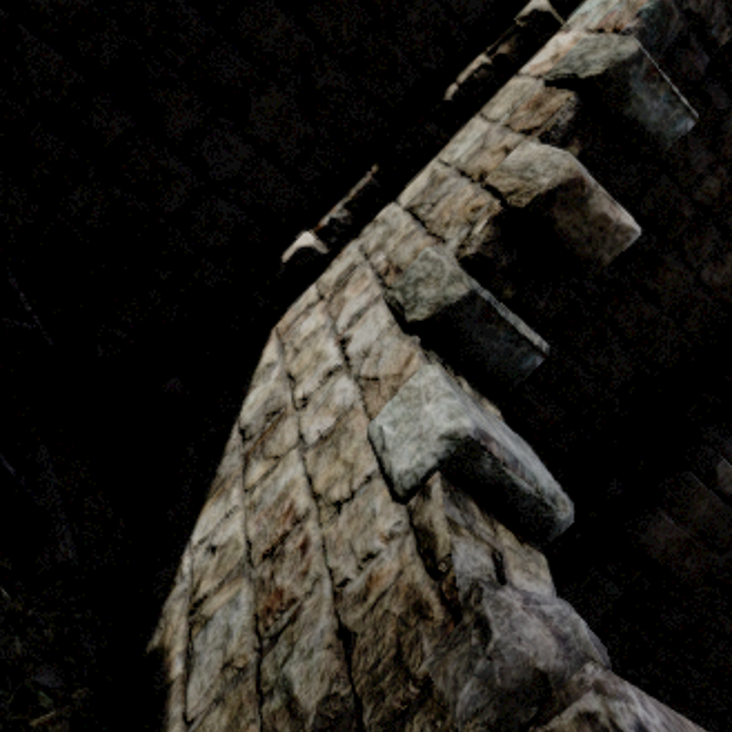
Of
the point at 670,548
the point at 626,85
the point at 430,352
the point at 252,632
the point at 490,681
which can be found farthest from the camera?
the point at 670,548

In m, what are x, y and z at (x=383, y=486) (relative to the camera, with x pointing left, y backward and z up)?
(-0.09, -3.46, -0.53)

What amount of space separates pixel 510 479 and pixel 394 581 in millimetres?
706

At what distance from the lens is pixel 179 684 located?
378cm

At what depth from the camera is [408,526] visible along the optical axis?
3153mm

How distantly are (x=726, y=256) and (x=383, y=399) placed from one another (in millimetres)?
4927

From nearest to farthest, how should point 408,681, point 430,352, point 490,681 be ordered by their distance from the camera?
point 490,681 < point 408,681 < point 430,352

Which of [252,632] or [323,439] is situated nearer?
[252,632]

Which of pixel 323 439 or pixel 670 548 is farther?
pixel 670 548

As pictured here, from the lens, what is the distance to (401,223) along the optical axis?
5.27 m

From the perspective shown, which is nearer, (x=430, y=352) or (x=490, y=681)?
(x=490, y=681)

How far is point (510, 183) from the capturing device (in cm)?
430

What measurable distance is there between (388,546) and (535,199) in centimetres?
215

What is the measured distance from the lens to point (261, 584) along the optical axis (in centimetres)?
375

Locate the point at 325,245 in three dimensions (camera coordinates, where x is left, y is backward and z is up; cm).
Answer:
(32, -582, 102)

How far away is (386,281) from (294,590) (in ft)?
6.98

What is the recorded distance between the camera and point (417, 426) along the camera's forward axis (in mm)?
3422

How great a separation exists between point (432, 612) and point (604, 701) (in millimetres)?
811

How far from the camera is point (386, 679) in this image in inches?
108

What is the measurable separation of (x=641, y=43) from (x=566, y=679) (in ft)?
13.6

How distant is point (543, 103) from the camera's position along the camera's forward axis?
4.73m

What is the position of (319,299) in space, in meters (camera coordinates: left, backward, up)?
(0.35, -5.55, 0.55)

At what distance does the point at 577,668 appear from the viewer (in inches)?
94.7
